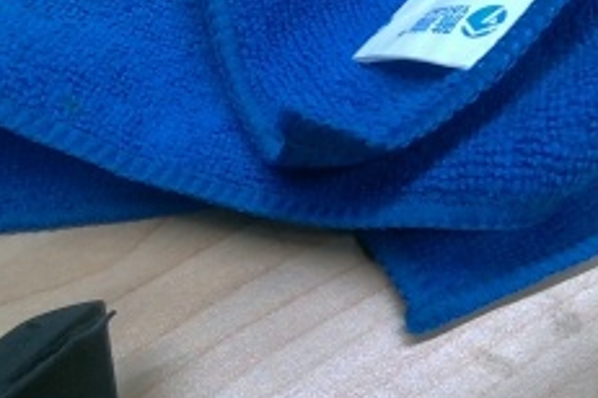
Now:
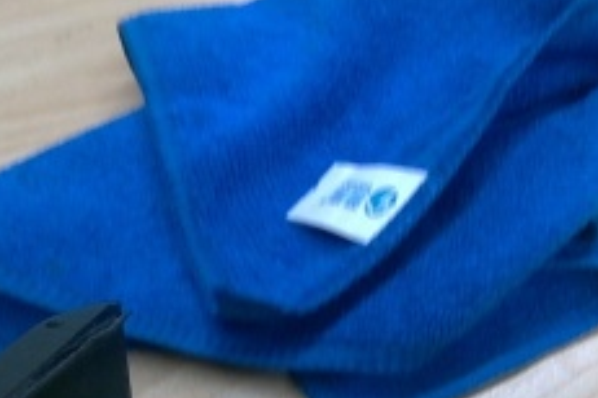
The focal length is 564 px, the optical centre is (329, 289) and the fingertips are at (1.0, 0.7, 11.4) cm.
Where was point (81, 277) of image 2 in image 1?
[106, 121]
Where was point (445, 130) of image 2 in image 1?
out of view
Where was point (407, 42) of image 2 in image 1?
out of view
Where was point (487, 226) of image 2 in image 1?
out of view
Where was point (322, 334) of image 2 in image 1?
[408, 185]
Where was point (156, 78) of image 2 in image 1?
out of view
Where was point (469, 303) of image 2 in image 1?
out of view
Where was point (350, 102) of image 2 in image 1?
out of view
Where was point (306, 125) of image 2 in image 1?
out of view
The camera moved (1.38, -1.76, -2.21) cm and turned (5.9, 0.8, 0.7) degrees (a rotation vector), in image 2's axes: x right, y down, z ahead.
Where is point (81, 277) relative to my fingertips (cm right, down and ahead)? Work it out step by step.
Same point in image 1: (106, 121)
Lens distortion: small
Without the rotation = (106, 121) rotated by (-5.9, -0.8, -0.7) degrees = (101, 185)
Shift in y = 185 - 277 = -92 px
Pixels from centre = 185 - 289 = -104 px
Depth = (focal length · move down - pixels from centre · move ahead) / shift = (564 · (-1.76) - (-104) · (-2.21)) / (-92) = (-992.64 - 229.84) / (-92) = -1222.48 / (-92) = 13.3 cm
Right of the camera = (x - centre x) · depth / focal length = (81 - 329) · 13.3 / 564 = -5.8 cm
Down from the camera = (y - centre y) · depth / focal length = (277 - 289) · 13.3 / 564 = -0.3 cm
From the fingertips = (right, down, depth) - fingertips = (-5.8, -0.3, 13.3) - (1.0, 0.7, 11.4) = (-6.8, -1.0, 1.9) cm
Between the fingers? no
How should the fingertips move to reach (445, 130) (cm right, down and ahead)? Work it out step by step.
Same point in image 1: out of view, so can't triangulate
Depth ≈ 14.0 cm
Right of the camera = (x - centre x) · depth / focal length = (445 - 329) · 14.0 / 564 = 2.9 cm
Down from the camera = (y - centre y) · depth / focal length = (130 - 289) · 14.0 / 564 = -3.9 cm
From the fingertips = (right, down, depth) - fingertips = (2.9, -3.9, 14.0) - (1.0, 0.7, 11.4) = (1.9, -4.6, 2.6) cm
Between the fingers? no
